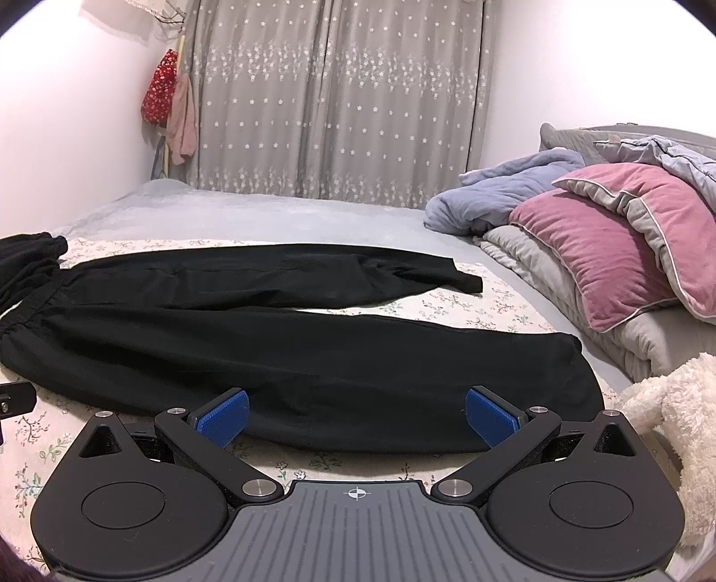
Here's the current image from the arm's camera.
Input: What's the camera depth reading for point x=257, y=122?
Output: About 7 feet
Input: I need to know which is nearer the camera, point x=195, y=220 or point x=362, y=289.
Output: Point x=362, y=289
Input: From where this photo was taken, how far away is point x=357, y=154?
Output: About 7 feet
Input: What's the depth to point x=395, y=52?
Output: About 6 feet
